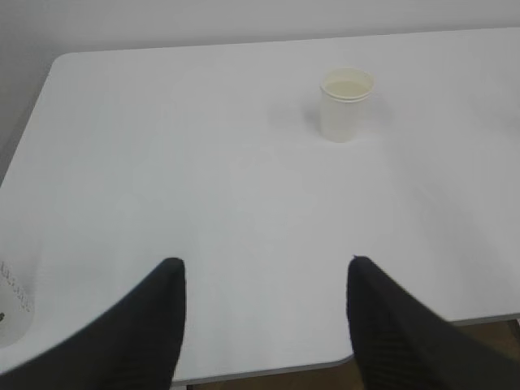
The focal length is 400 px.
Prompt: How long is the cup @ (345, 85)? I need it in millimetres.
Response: 104 millimetres

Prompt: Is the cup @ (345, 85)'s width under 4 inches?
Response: Yes

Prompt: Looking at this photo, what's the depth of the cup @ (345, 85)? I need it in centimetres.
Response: 56.5 centimetres

